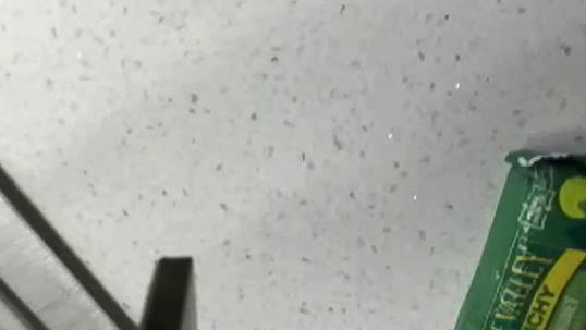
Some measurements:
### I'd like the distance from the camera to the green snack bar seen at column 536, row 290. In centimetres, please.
Roughly 26.8 centimetres.

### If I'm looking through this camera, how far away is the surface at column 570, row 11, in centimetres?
Roughly 26.2 centimetres.

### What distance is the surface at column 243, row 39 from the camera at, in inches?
Roughly 10.5 inches.

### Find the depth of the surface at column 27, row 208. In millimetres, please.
Roughly 289 millimetres.

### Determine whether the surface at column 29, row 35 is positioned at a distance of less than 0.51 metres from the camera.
Yep.

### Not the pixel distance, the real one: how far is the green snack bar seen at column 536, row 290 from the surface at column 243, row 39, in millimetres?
Roughly 129 millimetres.

